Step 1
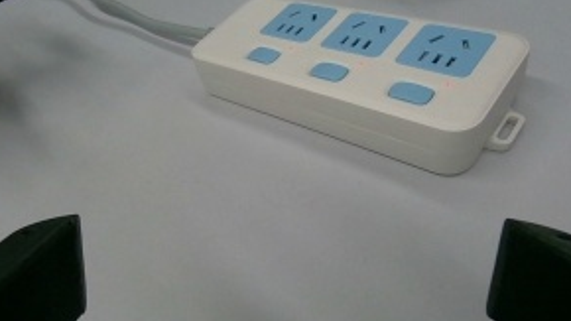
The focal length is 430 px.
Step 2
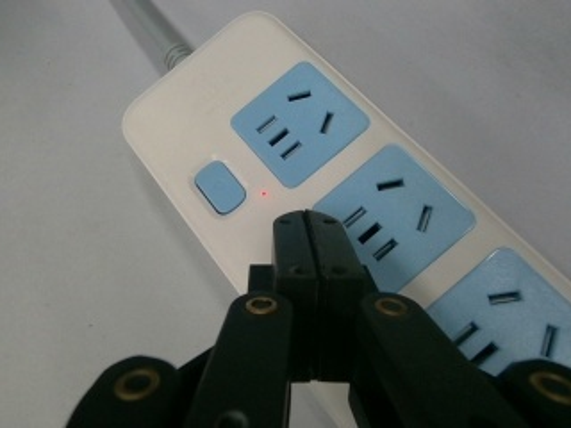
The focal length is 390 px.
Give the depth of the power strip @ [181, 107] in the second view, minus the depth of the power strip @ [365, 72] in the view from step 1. -66 millimeters
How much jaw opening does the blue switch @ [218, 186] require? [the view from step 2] 12 millimeters
